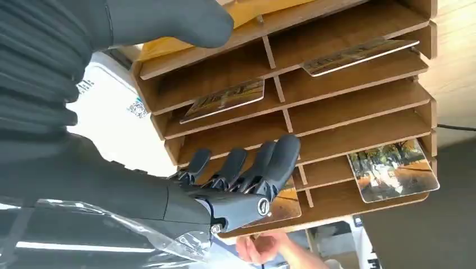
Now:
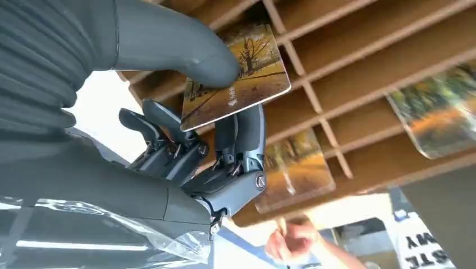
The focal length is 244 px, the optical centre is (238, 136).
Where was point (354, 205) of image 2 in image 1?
hidden
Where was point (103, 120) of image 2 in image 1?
[90, 132]
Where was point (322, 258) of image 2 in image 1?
[288, 258]
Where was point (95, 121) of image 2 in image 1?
[82, 132]
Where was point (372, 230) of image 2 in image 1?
[341, 231]
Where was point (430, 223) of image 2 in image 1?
[371, 233]
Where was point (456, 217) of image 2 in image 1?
[391, 229]
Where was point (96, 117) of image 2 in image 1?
[83, 129]
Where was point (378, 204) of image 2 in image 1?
hidden
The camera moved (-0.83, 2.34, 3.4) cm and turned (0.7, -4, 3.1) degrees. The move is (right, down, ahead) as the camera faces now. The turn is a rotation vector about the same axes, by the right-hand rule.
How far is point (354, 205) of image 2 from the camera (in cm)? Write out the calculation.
Match in image 1: hidden, so can't triangulate
Estimated depth ≈ 48.7 cm
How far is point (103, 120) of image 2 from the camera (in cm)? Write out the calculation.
Match in image 1: (90, 132)
Lens distortion: small
With the camera's turn undone = (90, 132) rotated by (-0.7, 4, -3.1) degrees = (112, 142)
Shift in y = 142 - 120 = 22 px
Pixels from centre = 142 - 136 = 6 px
Depth = (focal length × move down - pixels from centre × move ahead) / shift = (244 × 2.34 - 6 × 3.4) / 22 = (570.96 - 20.4) / 22 = 550.56 / 22 = 25.0 cm
